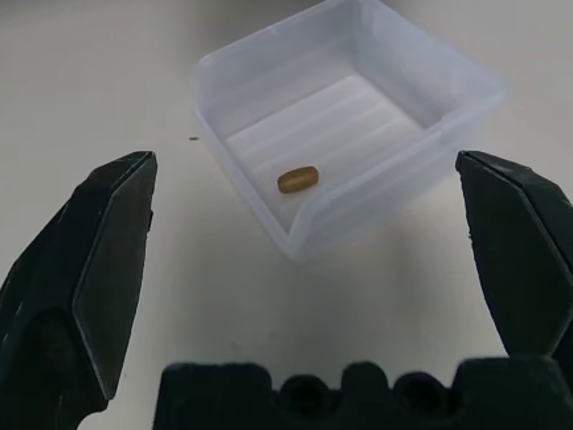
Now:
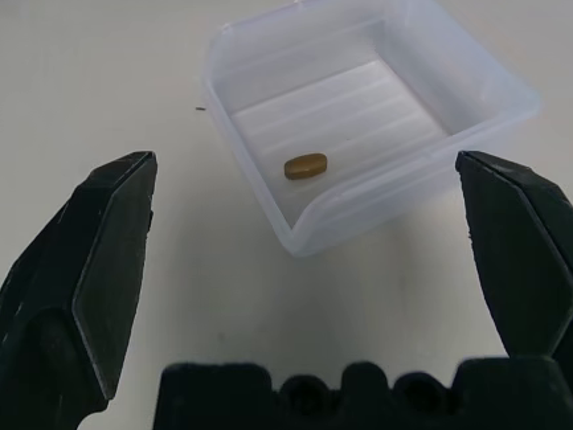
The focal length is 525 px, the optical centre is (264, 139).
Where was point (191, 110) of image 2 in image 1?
[184, 140]
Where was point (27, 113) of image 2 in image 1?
[28, 161]
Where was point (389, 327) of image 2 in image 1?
[393, 319]
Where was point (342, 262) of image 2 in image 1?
[341, 264]
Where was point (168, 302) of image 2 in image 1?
[179, 321]
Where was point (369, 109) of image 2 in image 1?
[352, 119]
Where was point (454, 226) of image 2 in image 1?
[444, 218]
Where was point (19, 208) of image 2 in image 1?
hidden
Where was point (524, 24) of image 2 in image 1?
[489, 24]
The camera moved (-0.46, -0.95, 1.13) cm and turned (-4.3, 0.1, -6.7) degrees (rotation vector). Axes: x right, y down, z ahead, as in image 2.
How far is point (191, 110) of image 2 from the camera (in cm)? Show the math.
Match in image 1: (184, 140)
Lens distortion: small
With the camera's turn undone = (184, 140) rotated by (4.3, -0.1, 6.7) degrees = (186, 91)
Shift in y = 91 - 110 = -19 px
Pixels from centre = 91 - 139 = -48 px
Depth = (focal length * move down - pixels from centre * move ahead) / shift = (525 * (-0.95) - (-48) * 1.13) / (-19) = (-498.75 - (-54.24)) / (-19) = -444.51 / (-19) = 23.4 cm
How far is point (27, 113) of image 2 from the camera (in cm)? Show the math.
Match in image 1: (28, 161)
Lens distortion: small
With the camera's turn undone = (28, 161) rotated by (4.3, -0.1, 6.7) degrees = (28, 94)
Shift in y = 94 - 113 = -19 px
Pixels from centre = 94 - 139 = -45 px
Depth = (focal length * move down - pixels from centre * move ahead) / shift = (525 * (-0.95) - (-45) * 1.13) / (-19) = (-498.75 - (-50.85)) / (-19) = -447.9 / (-19) = 23.6 cm
